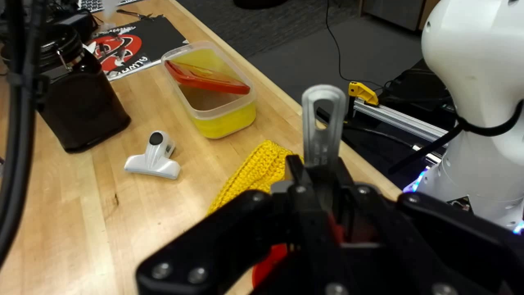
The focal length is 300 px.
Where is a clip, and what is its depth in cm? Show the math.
Pixel: (155, 157)
Edge pixels: (150, 174), (158, 130)
Apparent size = √((158 − 150)² + (174 − 130)²) = 45 px
True size ≈ 6.8 cm
Distance from the camera = focal length × true size ÷ apparent size = 300 × 6.8 ÷ 45 = 45.3 cm
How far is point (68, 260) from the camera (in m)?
0.384
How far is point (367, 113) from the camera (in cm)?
76.5
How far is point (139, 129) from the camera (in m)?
0.553
